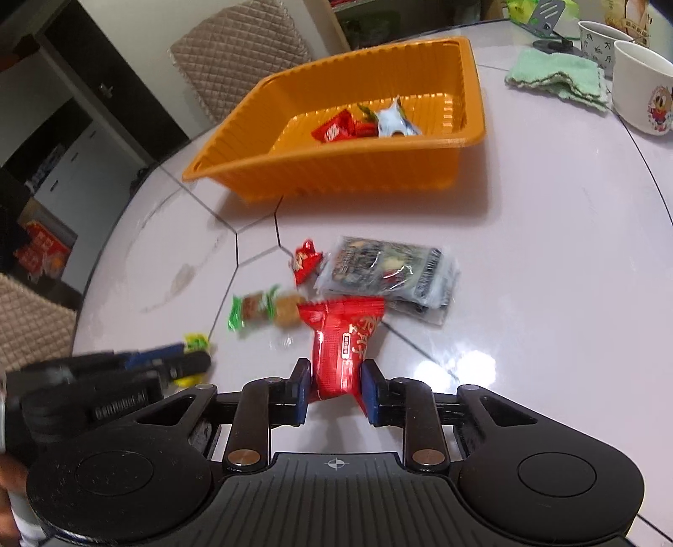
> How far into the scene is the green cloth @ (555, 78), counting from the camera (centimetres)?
21.8 centimetres.
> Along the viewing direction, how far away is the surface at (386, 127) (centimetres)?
25.5 centimetres.
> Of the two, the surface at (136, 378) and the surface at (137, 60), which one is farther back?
The surface at (137, 60).
